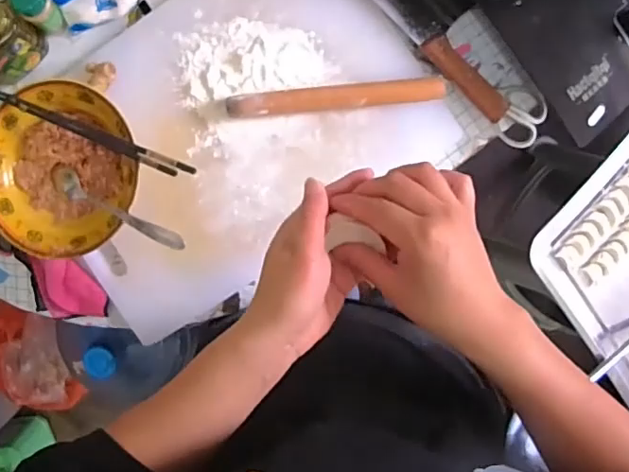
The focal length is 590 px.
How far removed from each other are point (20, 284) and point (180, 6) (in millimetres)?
393

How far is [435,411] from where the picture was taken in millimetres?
389

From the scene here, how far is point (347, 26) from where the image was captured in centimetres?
61.9

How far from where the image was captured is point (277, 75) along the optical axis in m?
0.615

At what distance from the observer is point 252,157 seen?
632 mm

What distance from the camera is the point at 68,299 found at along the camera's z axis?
64.1 cm

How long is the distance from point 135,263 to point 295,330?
0.341 meters

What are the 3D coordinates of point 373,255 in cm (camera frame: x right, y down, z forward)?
(3.9, 1.3, 38.7)

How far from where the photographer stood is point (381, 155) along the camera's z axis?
64.8 centimetres

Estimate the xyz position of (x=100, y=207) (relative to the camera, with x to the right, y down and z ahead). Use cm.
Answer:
(-23.1, -2.7, 60.1)

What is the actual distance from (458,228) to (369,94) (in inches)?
10.99

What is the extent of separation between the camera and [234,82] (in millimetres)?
614

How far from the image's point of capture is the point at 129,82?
0.624 meters

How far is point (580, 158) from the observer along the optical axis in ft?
3.634

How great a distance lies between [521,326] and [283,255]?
164 mm

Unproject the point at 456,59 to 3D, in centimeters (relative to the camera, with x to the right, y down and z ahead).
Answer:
(16.0, -19.0, 61.1)
